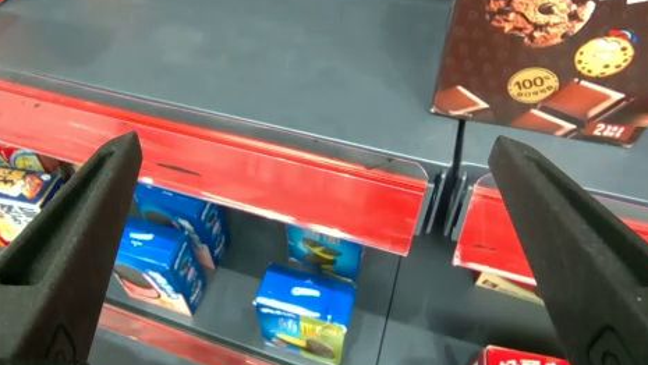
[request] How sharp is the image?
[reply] Slightly blurry and low resolution
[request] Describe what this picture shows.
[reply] A two-fingered gripper is held over store-style shelves with red front strips, with boxes of packaged snacks on them.
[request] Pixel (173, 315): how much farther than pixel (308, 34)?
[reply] 29.1 centimeters
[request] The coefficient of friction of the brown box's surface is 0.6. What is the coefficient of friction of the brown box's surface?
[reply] The coefficient of friction of its surface is 0.6.
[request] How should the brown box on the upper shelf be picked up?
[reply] Grip it gently by its sides so the cardboard isn't crushed.
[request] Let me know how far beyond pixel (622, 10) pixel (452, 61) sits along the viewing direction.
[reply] 3.4 centimeters
